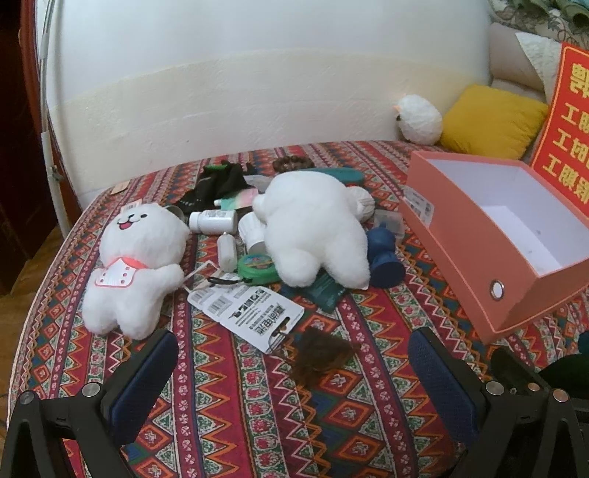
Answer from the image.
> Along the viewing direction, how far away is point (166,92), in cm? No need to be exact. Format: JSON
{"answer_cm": 67}
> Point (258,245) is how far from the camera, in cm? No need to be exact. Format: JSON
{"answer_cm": 39}
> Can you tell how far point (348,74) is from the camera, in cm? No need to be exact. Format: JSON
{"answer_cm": 75}
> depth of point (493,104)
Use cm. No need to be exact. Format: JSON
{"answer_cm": 68}
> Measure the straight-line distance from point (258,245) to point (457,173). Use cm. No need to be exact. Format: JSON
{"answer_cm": 40}
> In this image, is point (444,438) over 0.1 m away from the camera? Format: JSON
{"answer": true}
